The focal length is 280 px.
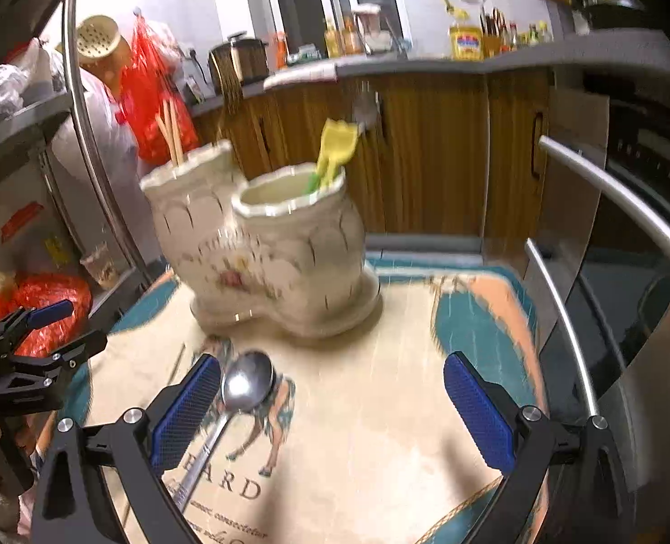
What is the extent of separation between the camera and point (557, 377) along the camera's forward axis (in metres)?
0.342

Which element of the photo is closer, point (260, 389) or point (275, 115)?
point (260, 389)

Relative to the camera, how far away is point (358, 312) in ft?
0.686

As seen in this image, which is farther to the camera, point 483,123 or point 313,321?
point 483,123

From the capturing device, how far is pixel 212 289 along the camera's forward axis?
0.209 m

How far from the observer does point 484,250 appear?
39.28 inches

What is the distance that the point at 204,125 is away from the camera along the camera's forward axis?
0.994 m

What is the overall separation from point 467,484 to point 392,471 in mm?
46

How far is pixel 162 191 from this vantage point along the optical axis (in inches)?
6.33

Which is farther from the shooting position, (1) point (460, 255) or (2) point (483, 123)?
(1) point (460, 255)

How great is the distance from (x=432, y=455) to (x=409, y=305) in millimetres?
130

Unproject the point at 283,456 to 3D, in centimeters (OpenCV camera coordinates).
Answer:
(-3.2, 11.5, 14.4)

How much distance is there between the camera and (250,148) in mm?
1035

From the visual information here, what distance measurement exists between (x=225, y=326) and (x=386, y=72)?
91.8cm

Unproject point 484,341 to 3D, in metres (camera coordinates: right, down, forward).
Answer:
(0.115, 0.052, 0.187)

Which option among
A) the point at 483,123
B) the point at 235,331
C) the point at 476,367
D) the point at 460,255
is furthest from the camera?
the point at 460,255

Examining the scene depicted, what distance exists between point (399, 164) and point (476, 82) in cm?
43.0

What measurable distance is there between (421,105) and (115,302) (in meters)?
1.038

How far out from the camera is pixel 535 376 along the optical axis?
15.6 centimetres

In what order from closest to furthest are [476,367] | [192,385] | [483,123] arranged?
[192,385] < [476,367] < [483,123]

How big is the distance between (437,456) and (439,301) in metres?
0.133

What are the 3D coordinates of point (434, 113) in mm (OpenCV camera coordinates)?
(340, -543, 798)

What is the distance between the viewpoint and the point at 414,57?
3.262 ft
